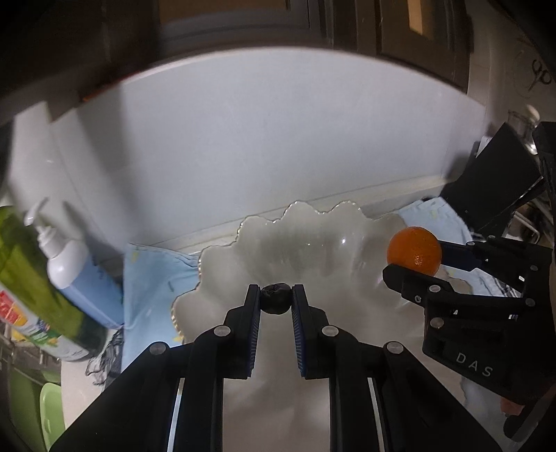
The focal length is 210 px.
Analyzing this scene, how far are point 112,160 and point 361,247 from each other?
0.29 meters

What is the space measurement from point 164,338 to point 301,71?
1.041 ft

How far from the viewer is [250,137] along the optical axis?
0.19m

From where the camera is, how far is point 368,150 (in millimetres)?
248

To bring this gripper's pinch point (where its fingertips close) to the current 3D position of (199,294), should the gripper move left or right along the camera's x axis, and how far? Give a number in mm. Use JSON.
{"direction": "left", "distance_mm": 71}

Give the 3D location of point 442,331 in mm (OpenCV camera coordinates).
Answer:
(70, 40, 63)

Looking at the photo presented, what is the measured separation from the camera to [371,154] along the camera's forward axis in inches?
10.03

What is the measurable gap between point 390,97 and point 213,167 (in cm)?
23.3

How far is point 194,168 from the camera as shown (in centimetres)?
19.4

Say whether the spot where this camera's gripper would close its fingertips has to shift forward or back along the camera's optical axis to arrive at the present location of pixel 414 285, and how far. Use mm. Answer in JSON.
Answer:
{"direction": "back", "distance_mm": 24}

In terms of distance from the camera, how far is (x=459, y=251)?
0.11 metres

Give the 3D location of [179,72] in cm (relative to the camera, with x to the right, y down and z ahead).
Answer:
(-8.0, -13.6, 12.6)

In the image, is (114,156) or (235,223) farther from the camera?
(235,223)

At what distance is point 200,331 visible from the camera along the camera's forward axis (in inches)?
6.66

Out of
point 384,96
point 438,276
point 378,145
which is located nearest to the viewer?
point 438,276

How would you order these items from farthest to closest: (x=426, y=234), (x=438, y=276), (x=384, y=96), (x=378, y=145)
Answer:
1. (x=378, y=145)
2. (x=384, y=96)
3. (x=438, y=276)
4. (x=426, y=234)

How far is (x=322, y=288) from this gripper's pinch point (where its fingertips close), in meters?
0.12

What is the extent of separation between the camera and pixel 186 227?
23.7 cm

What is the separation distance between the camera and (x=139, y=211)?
0.652ft

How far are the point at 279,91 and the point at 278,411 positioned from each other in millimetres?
291

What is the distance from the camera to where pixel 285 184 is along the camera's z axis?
0.807 ft

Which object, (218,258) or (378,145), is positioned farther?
(378,145)

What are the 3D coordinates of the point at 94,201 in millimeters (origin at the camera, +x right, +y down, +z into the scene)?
(-195, -37, 166)

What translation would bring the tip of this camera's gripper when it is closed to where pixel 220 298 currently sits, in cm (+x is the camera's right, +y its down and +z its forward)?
(-5.6, 2.8, 7.4)

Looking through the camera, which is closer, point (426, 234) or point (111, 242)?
point (426, 234)

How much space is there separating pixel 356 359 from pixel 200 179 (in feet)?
0.67

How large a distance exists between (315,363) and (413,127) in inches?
13.21
